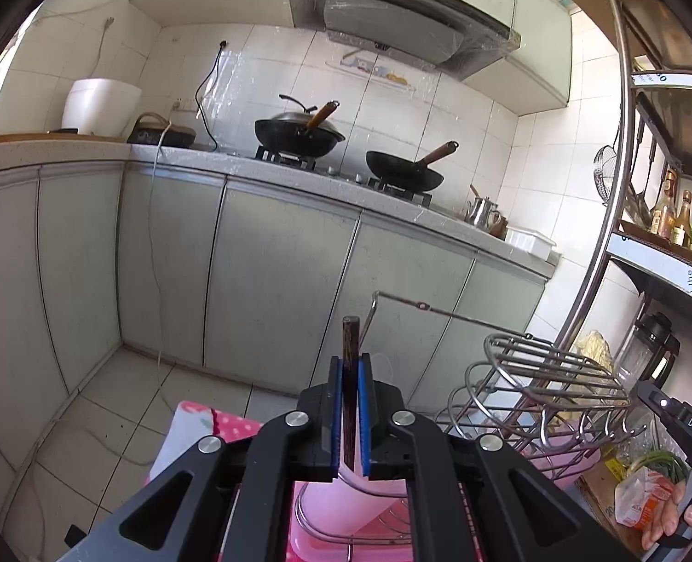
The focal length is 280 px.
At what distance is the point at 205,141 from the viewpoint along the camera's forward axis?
112.3 cm

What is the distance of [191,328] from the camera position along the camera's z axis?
846mm

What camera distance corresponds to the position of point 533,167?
3.508 ft

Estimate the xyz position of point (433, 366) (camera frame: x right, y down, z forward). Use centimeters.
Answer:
(32.1, 31.5, 97.8)

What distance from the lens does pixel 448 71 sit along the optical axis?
1.076m

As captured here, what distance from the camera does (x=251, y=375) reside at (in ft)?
3.048

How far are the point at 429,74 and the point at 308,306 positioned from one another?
1.267 metres

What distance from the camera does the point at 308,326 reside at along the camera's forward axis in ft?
2.869

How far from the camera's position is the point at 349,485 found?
118 millimetres

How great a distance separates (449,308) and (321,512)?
836 millimetres

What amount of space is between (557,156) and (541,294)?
0.633 meters

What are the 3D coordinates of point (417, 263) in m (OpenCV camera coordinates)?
(0.215, -0.054, 0.835)

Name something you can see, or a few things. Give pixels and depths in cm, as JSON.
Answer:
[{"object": "pink cup", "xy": [349, 498], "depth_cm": 12.6}]

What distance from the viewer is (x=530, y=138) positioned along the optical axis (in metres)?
1.100

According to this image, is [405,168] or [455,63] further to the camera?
[455,63]

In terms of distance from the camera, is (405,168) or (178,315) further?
(405,168)

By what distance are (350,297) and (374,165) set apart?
0.503 metres

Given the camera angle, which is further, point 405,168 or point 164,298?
point 405,168
